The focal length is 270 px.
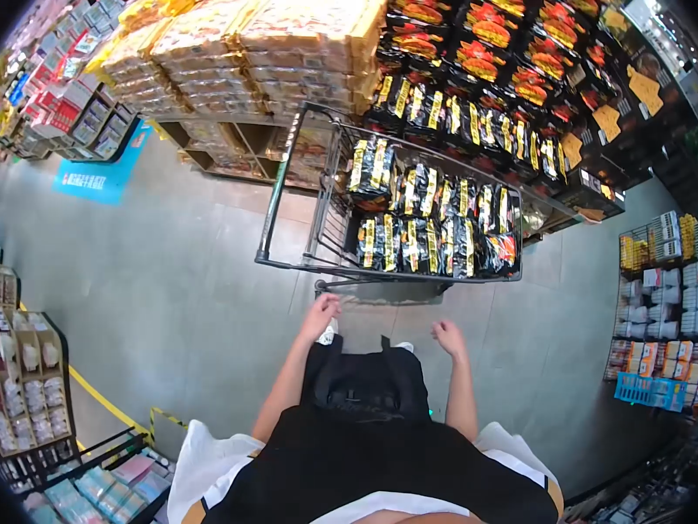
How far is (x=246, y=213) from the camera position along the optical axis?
153.6 cm

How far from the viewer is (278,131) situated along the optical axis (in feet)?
3.620

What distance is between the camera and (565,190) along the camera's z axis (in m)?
0.722

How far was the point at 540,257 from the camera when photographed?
152.0 centimetres

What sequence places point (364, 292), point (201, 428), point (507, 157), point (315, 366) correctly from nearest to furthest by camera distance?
point (201, 428), point (315, 366), point (507, 157), point (364, 292)

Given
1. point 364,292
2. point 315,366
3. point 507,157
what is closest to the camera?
point 315,366

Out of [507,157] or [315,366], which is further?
[507,157]

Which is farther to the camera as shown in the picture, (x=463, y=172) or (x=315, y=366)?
(x=463, y=172)

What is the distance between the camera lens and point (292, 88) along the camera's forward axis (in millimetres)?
666

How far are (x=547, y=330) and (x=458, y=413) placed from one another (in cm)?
147.5

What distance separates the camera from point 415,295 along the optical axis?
1.489 m

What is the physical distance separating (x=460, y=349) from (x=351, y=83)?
2.366 ft

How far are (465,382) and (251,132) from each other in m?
1.179

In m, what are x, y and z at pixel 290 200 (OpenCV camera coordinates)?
(-0.331, -0.344, 1.467)

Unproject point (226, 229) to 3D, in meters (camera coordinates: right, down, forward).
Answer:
(-0.735, -0.192, 1.497)

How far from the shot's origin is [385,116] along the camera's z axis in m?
0.744

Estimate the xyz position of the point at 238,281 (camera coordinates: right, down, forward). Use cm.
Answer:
(-63.3, 11.1, 144.8)

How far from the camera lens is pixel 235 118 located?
2.891ft

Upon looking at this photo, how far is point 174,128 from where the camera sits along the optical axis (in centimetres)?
104.8

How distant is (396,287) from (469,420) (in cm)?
107.8

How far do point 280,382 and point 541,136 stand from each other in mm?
1135

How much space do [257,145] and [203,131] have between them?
0.296 meters
